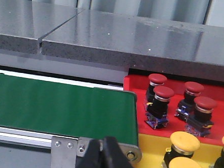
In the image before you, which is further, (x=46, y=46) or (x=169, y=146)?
(x=46, y=46)

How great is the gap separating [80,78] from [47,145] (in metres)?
0.34

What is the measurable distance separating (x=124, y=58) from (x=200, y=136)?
0.25m

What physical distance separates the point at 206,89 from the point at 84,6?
2.671 ft

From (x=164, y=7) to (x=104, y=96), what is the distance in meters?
0.96

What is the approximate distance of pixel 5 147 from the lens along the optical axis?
0.37 m

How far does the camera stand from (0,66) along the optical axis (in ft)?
2.10

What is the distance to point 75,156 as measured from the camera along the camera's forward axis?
316 mm

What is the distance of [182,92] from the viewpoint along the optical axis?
2.038 ft

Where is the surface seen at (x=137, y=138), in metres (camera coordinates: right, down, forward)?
(0.034, 0.072, 0.331)

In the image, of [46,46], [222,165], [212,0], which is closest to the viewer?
[222,165]

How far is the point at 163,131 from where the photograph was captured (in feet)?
1.54

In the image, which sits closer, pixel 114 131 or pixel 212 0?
pixel 114 131

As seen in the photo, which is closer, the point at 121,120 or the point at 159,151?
the point at 121,120

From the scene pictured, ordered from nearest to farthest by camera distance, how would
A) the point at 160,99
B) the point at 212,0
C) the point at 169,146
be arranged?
the point at 169,146, the point at 160,99, the point at 212,0

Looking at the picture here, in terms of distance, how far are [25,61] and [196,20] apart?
89.9 centimetres

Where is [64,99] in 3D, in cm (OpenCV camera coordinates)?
(-7.6, 2.5, 39.2)

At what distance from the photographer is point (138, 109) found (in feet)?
1.75

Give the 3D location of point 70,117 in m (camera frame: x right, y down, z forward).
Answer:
(-0.059, 0.048, 0.348)

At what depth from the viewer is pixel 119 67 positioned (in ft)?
2.02

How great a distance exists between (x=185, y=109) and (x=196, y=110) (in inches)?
2.54

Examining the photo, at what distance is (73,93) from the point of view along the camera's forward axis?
1.366ft

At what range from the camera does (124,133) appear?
0.33m
